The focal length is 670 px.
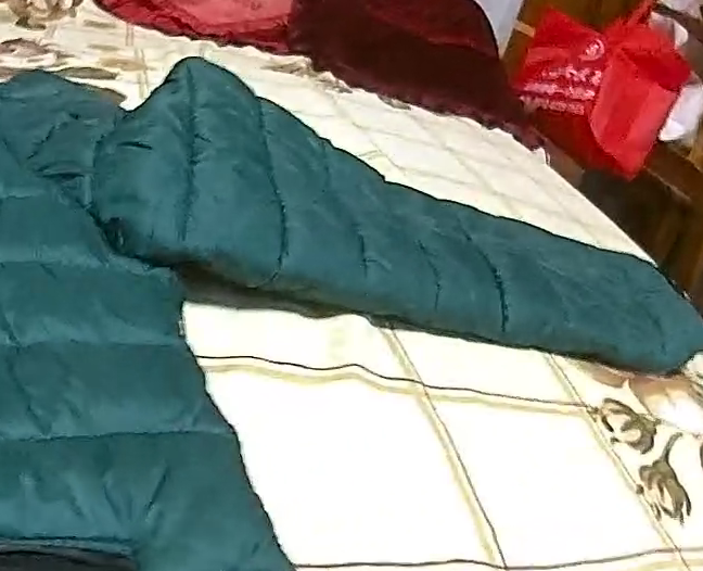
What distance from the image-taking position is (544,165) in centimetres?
82.9

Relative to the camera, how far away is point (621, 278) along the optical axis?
46.3 cm

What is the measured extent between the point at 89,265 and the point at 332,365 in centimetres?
10.8

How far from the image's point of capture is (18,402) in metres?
0.170

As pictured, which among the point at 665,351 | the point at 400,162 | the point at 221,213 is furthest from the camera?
the point at 400,162

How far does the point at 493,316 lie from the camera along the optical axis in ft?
1.160

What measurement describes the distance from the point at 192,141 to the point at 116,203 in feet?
0.186

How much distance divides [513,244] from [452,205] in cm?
5.3

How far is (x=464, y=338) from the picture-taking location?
350 millimetres

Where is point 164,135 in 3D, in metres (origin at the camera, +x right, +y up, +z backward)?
(-0.083, 0.072, -0.301)

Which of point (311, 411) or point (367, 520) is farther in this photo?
point (311, 411)

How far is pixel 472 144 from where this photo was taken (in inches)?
29.84

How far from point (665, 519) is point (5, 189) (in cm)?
34.4

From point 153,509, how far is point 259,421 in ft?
0.263

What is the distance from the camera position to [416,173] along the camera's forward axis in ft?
1.862

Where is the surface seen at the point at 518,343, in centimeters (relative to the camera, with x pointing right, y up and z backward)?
(9.3, -2.8, -36.3)

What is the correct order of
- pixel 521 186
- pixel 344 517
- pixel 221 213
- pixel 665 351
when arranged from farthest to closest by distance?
pixel 521 186
pixel 665 351
pixel 221 213
pixel 344 517

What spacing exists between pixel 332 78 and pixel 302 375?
29.50 inches

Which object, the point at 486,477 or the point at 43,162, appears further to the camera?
the point at 43,162

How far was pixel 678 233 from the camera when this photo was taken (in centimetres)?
110.3

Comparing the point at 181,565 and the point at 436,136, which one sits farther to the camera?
the point at 436,136

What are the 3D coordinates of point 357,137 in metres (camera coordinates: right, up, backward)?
(0.010, 0.133, -0.599)

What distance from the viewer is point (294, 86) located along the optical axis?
70.3 cm
